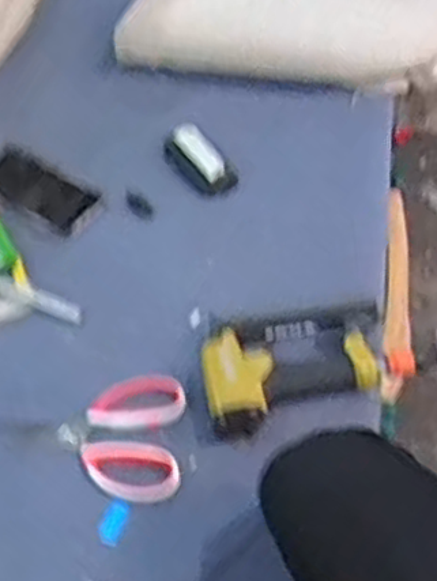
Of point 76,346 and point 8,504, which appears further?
point 76,346

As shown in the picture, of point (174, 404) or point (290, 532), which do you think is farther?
point (174, 404)

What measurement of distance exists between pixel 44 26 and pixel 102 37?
0.142m

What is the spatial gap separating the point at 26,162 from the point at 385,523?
70.2cm

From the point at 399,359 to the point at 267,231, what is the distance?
27.3cm

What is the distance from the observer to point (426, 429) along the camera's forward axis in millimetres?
1660

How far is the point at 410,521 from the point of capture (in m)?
0.639

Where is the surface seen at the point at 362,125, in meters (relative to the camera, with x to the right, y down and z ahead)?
(0.190, -0.217, 1.151)

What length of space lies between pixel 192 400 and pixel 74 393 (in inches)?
4.79

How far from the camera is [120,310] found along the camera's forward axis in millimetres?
959

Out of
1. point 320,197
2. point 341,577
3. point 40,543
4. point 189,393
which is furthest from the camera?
point 320,197

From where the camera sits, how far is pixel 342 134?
3.732 feet

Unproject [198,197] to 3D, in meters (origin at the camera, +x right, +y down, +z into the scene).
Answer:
(-0.024, -0.111, 1.068)

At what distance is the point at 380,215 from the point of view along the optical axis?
1135mm

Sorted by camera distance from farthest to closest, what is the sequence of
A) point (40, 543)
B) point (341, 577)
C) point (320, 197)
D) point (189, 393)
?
1. point (320, 197)
2. point (189, 393)
3. point (40, 543)
4. point (341, 577)

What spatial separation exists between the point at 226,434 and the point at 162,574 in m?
0.147

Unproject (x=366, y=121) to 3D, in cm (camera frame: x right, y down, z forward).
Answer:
(19.6, -22.3, 115.4)

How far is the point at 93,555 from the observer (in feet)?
2.584

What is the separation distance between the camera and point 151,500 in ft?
2.684

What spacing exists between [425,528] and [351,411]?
0.206 meters

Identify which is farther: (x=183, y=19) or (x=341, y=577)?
(x=183, y=19)

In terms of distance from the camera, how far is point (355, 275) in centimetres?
108.6

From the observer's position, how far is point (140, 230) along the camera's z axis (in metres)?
1.049
